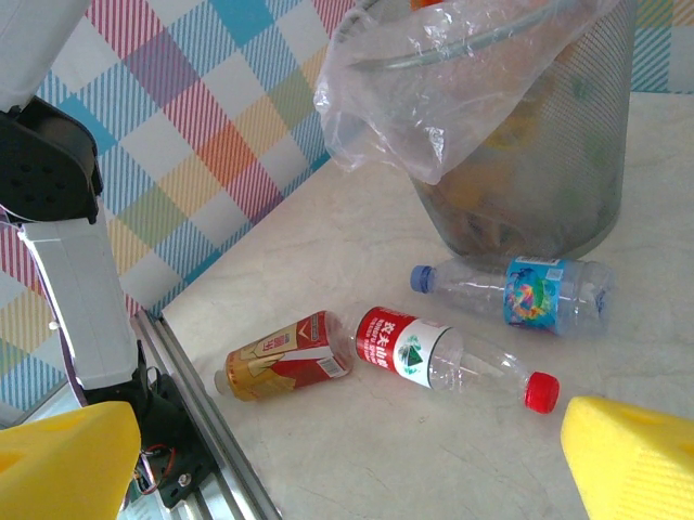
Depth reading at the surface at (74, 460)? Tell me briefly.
It's roughly 73 mm from the lens.
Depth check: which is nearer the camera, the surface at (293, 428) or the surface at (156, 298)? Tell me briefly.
The nearer one is the surface at (293, 428).
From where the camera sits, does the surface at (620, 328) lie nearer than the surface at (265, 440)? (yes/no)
yes
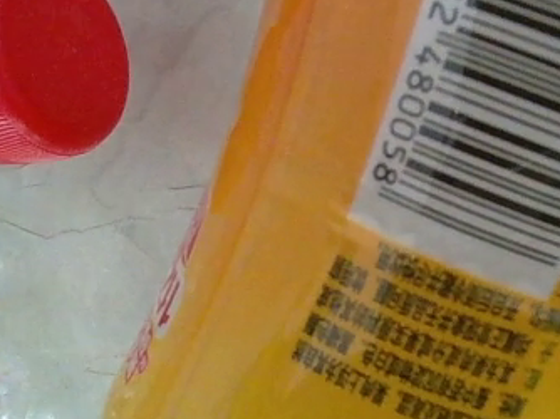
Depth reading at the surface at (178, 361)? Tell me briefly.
It's roughly 66 mm from the lens.
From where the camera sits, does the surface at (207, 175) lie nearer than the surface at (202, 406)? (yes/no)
no
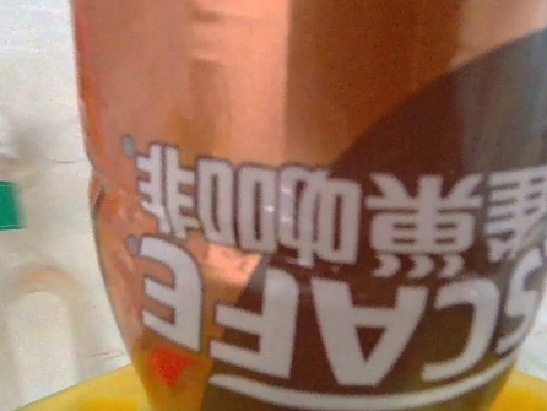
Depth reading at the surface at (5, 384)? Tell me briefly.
It's roughly 218 mm from the lens.
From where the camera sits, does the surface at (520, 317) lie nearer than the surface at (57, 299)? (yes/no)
yes
